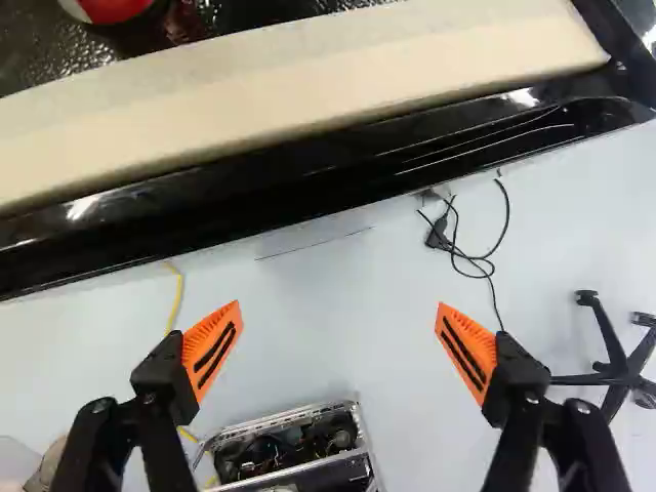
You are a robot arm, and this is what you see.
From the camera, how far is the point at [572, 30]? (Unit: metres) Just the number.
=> 0.132
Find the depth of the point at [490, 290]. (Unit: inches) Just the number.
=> 39.3
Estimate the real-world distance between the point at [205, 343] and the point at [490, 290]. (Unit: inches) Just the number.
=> 43.9
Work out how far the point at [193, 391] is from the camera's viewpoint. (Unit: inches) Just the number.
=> 4.8
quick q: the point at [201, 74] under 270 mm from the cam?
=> Yes.
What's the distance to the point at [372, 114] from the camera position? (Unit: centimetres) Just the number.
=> 12.6
